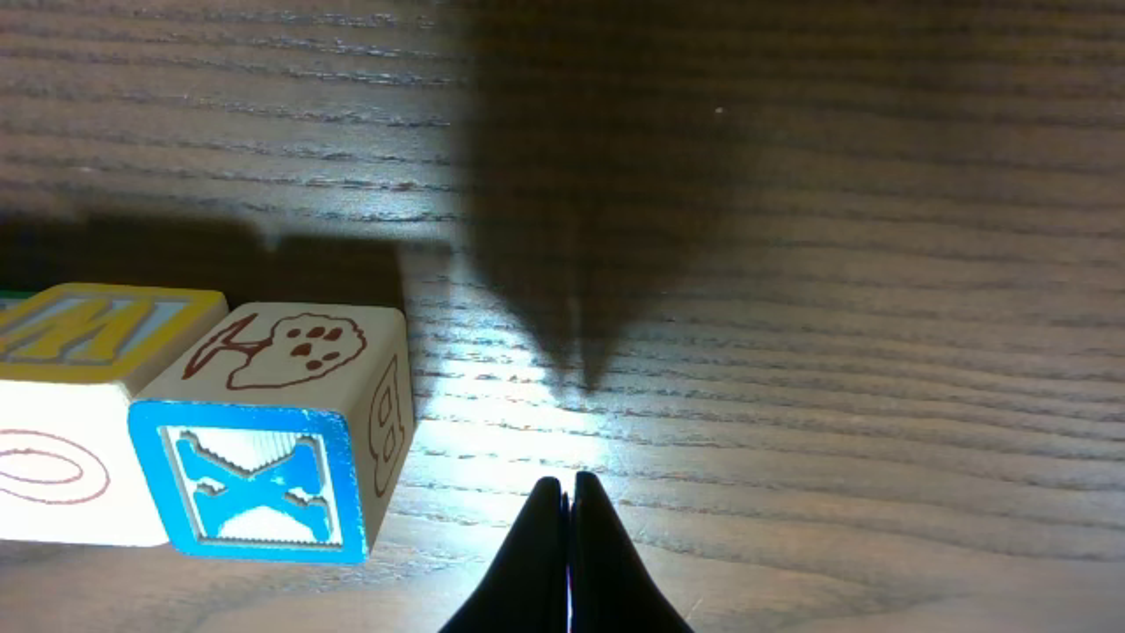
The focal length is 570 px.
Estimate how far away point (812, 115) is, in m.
0.085
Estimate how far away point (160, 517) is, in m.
0.083
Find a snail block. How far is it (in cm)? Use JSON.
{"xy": [271, 421], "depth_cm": 7.6}
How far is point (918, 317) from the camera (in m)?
0.100
